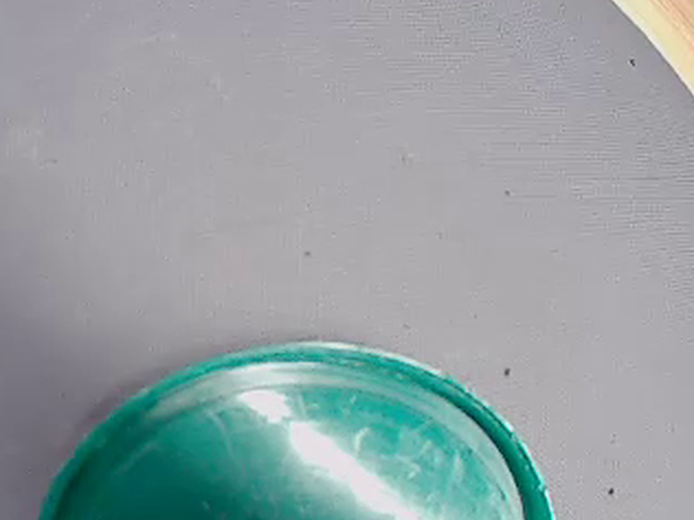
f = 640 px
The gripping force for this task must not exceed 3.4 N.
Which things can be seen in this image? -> A green round object, a grey surface and a light wood-toned area.
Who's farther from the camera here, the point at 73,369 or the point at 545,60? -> the point at 545,60
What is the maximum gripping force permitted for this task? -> 3.4 N
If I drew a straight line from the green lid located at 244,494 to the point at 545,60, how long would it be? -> approximately 9.5 cm
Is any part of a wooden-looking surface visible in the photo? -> Yes, it is.
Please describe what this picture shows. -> The picture shows part of a shiny green round object with a raised rim resting on a grey surface, with a light wood-toned area in the upper right corner.
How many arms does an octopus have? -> Eight arms.
